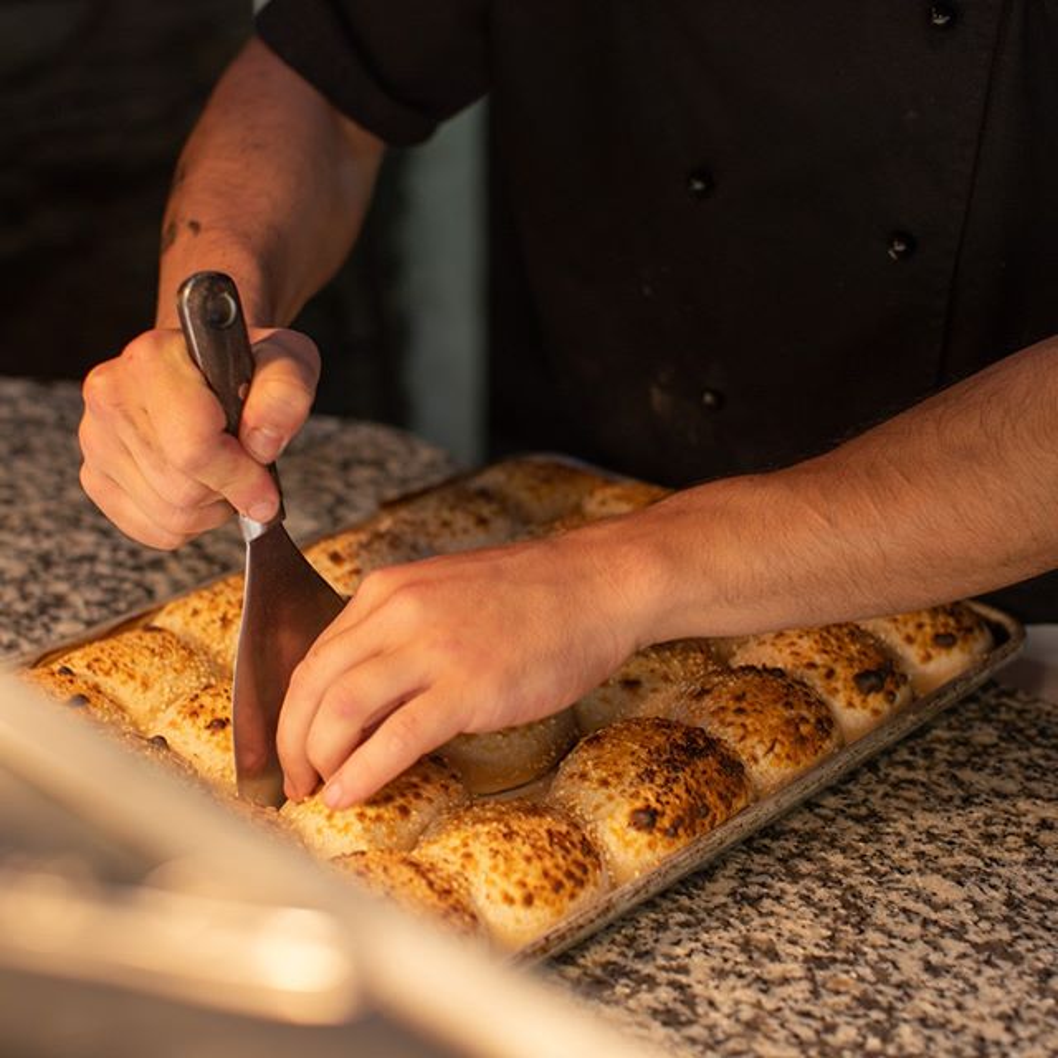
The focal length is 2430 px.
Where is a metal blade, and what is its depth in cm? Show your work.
Location: (271, 653)
Edge pixels: (252, 799), (281, 524)
Size in pixels = sqrt((281 - 252)^2 + (799 - 524)^2) = 277 px
Physical size ≈ 11.5 cm
Depth = focal length * physical size / size in pixels = 2430 * 11.5 / 277 = 100.9 cm
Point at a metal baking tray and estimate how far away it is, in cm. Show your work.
Location: (786, 799)
Edge pixels: (518, 957), (1024, 635)
Size in pixels = sqrt((1024 - 518)^2 + (957 - 635)^2) = 600 px
Physical size ≈ 24.7 cm
Depth = focal length * physical size / size in pixels = 2430 * 24.7 / 600 = 100.0 cm
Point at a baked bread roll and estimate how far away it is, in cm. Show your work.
Location: (648, 791)
Edge pixels: (551, 802), (746, 777)
Size in pixels = sqrt((746 - 551)^2 + (802 - 777)^2) = 197 px
Physical size ≈ 8.1 cm
Depth = focal length * physical size / size in pixels = 2430 * 8.1 / 197 = 99.9 cm
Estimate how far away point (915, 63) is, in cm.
117.7
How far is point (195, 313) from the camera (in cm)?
94.7
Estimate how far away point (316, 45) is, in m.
1.319
